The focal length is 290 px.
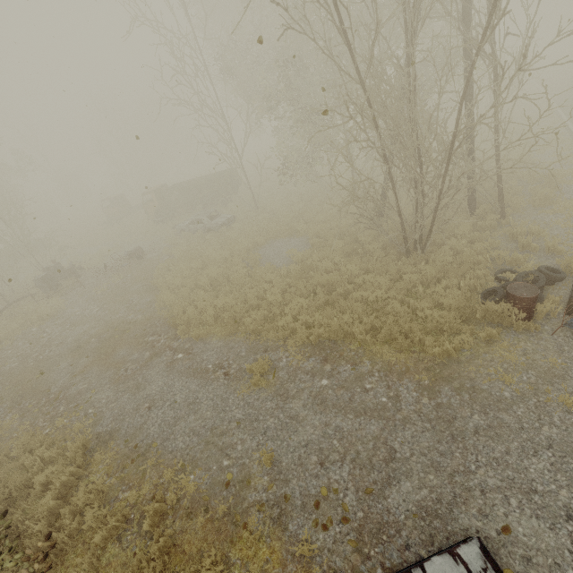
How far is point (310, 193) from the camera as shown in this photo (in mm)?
18891

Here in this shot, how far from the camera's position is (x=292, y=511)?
5012mm

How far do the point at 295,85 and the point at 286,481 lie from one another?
1623 centimetres

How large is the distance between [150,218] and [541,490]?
26942 mm

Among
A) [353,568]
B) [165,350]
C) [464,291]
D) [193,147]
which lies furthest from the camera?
[193,147]

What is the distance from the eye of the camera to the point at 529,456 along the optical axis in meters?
4.63

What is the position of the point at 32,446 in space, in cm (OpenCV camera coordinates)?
(-661, 416, 746)

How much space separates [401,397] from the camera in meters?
6.22

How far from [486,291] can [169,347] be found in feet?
32.2

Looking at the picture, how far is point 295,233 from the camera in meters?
15.5

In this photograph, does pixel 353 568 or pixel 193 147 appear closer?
pixel 353 568

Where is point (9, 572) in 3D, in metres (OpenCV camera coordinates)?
(-4.80, 4.96, 4.96)

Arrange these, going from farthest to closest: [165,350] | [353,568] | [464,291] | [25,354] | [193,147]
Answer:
[193,147] → [25,354] → [165,350] → [464,291] → [353,568]

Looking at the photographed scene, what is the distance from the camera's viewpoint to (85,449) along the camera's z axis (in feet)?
23.6

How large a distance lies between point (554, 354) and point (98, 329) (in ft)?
49.4

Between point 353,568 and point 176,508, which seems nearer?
point 353,568

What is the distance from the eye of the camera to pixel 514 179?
1298cm

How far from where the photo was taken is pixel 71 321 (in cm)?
1363

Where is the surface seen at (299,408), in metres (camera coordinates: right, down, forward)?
(0.30, 2.83, 6.64)

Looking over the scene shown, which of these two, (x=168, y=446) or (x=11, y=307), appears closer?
(x=168, y=446)

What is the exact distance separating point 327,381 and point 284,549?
3.26 m

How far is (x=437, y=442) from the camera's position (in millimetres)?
5289
